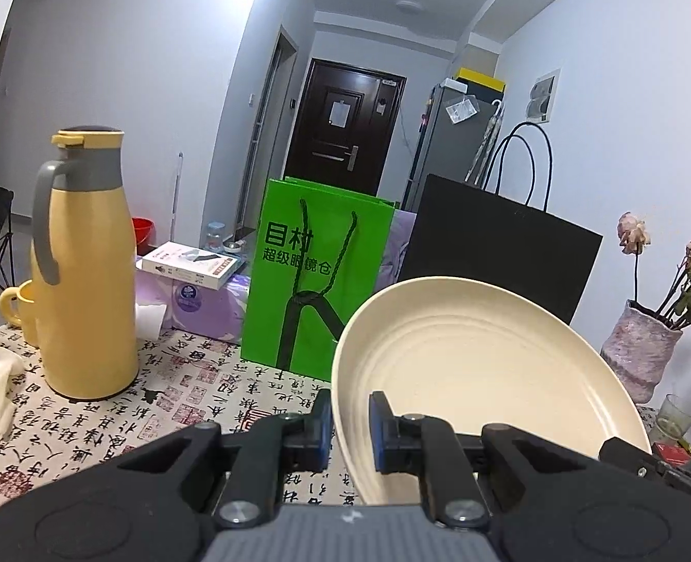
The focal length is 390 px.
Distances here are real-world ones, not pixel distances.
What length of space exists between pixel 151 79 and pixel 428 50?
336.2cm

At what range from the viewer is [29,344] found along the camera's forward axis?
0.450 m

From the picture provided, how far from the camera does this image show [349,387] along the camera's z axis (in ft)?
0.572

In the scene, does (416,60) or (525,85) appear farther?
(416,60)

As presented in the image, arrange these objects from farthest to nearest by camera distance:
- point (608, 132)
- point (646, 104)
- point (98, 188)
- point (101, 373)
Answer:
point (608, 132)
point (646, 104)
point (101, 373)
point (98, 188)

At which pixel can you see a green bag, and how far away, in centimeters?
(314,276), 54.8 centimeters

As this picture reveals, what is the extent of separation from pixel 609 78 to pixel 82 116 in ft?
12.199

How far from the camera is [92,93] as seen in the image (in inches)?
97.13

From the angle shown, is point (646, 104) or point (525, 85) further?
point (525, 85)

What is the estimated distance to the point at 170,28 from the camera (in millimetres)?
2308

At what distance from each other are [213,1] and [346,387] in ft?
10.466

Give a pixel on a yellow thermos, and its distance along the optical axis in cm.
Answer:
[85,281], 35.7 cm

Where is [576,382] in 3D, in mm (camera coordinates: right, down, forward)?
(154, 66, 217)

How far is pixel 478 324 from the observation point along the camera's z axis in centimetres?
23.9

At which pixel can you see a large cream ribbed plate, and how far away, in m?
[485, 368], 0.219 m

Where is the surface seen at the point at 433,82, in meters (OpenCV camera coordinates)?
(1.122, -2.586, 4.433)

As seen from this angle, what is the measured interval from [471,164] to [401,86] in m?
2.191

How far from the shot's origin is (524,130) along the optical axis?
229.0cm

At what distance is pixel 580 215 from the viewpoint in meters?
1.474

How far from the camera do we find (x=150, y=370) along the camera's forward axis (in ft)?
1.631
